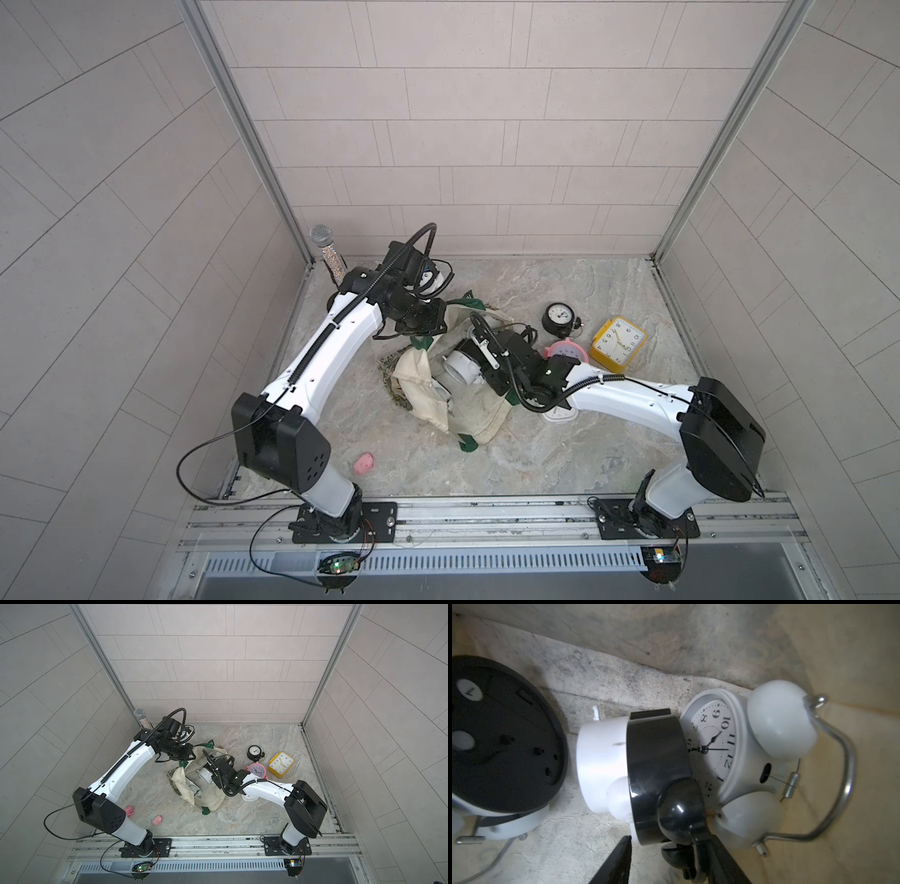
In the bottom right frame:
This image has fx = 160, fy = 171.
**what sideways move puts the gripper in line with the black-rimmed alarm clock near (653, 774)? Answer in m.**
It's 0.011 m left.

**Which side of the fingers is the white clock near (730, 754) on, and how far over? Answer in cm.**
4.3 cm right.

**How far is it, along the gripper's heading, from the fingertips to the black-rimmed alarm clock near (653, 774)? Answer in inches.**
About 0.9 in.

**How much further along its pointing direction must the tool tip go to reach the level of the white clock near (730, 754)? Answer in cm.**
It's 3.9 cm.

